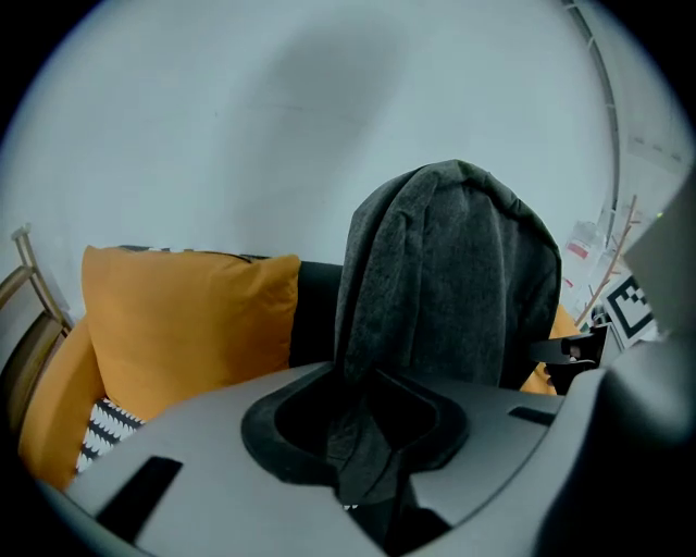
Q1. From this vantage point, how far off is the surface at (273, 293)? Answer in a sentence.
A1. The surface at (273, 293) sits about 0.251 m away.

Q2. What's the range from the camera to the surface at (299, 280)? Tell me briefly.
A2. 0.337 m.

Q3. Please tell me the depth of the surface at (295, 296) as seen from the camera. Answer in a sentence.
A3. It's roughly 0.295 m from the lens.

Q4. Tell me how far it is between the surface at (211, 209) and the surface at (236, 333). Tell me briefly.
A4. ~0.239 m

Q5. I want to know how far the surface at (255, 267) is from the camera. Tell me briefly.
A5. About 0.243 m from the camera.

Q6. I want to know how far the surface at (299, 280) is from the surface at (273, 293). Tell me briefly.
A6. About 0.090 m apart.

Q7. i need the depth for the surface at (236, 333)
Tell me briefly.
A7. Around 0.212 m.

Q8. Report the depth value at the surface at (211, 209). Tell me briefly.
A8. About 0.248 m.

